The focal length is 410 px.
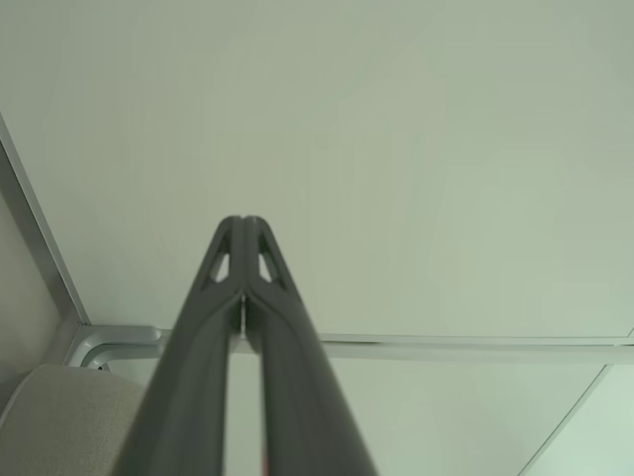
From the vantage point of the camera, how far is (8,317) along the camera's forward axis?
2.165 ft

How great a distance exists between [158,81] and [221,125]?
11.0 centimetres

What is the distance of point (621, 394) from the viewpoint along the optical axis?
3.197 ft

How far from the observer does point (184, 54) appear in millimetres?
511

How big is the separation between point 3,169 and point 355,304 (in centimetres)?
70.5

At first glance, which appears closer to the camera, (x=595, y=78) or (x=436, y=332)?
(x=595, y=78)

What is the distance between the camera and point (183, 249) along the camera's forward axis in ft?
2.372

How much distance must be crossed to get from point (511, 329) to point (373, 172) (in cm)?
45.5

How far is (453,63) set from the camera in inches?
21.38

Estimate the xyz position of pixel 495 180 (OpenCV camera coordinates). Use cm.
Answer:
(25.9, -8.6, 65.6)

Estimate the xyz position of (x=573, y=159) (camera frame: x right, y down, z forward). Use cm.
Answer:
(35.6, -11.3, 63.8)

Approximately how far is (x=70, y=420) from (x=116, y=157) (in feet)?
1.338

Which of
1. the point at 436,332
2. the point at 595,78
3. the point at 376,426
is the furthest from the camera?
the point at 376,426

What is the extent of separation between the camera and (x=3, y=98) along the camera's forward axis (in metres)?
0.517

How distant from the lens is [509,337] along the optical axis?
0.891m

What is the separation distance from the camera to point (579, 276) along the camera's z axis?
2.577 ft

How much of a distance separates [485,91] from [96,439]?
71.5 cm

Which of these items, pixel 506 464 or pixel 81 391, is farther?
pixel 506 464

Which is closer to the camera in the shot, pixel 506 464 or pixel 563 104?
pixel 563 104

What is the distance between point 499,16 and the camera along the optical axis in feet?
1.673

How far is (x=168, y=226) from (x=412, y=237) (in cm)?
41.4

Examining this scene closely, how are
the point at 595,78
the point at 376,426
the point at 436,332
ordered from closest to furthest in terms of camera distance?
1. the point at 595,78
2. the point at 436,332
3. the point at 376,426

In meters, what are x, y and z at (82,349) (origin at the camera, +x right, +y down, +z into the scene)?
(-0.524, 0.258, 0.857)
